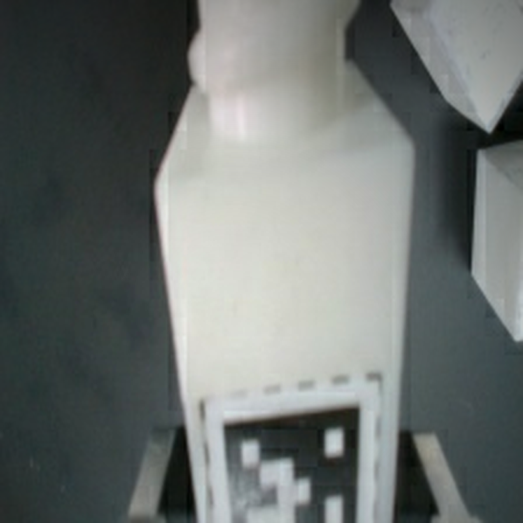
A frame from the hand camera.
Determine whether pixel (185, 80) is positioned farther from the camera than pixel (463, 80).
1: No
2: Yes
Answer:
2
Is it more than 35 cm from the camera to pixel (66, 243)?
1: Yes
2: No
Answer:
2
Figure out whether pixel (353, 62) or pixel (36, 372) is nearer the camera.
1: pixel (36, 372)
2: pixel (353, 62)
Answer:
2
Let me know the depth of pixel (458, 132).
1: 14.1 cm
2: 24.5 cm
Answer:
1
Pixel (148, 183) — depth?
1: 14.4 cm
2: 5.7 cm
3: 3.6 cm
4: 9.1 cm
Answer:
1
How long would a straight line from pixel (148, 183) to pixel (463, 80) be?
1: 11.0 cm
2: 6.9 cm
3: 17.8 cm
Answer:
1
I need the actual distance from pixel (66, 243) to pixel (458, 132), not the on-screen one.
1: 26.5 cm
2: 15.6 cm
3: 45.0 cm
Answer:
2
